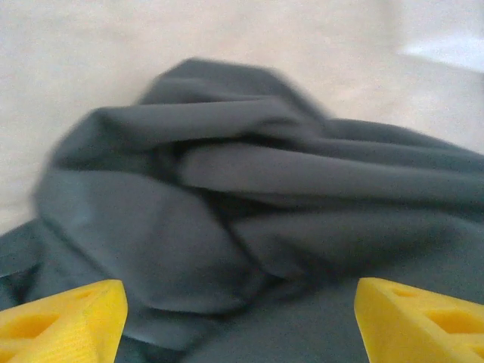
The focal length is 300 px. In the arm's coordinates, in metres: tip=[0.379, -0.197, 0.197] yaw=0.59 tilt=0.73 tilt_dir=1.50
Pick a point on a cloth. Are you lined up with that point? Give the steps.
Cloth: at (239, 207)
Where the gripper would land, going straight down: (153, 251)
Error right in the picture ≈ 0.060 m
Error up in the picture ≈ 0.028 m
Picture right, in the arm's axes = (cos(yaw), sin(yaw)) = (cos(0.59), sin(0.59)) = (0.831, 0.556)
Picture up, in the arm's axes = (-sin(yaw), cos(yaw)) = (-0.556, 0.831)
Move = error right · picture right + error up · picture up = 0.060 · (0.831, 0.556) + 0.028 · (-0.556, 0.831) = (0.034, 0.057) m
Target = tip + move = (0.379, -0.197) + (0.034, 0.057) = (0.413, -0.140) m
Distance to move = √(0.034² + 0.057²) = 0.066 m
Lined up (within 0.02 m)? 0.066 ≥ 0.02, so no
